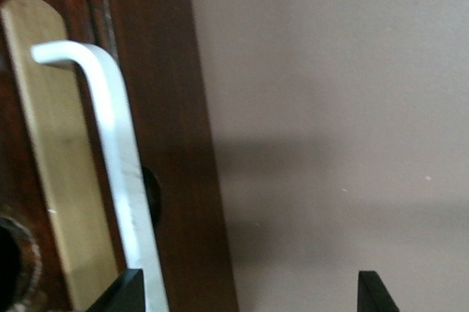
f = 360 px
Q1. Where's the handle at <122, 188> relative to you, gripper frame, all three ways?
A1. 5.4 cm left, then 4.8 cm up, then 0.7 cm back

